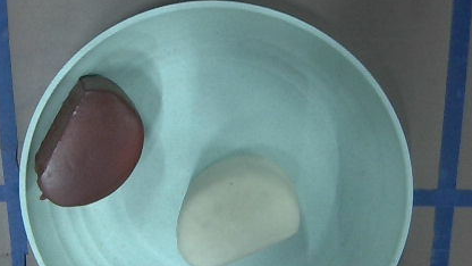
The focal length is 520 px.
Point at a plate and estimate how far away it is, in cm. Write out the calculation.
Pixel: (224, 77)
Endpoints: (20, 183), (411, 183)
Size in the image = 411 - 20 = 391 px
True size ≈ 19.6 cm
Distance = focal length × true size / size in the image = 520 × 19.6 / 391 = 26.1 cm
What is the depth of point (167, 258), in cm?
29.7
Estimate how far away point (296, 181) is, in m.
0.28
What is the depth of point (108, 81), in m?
0.27
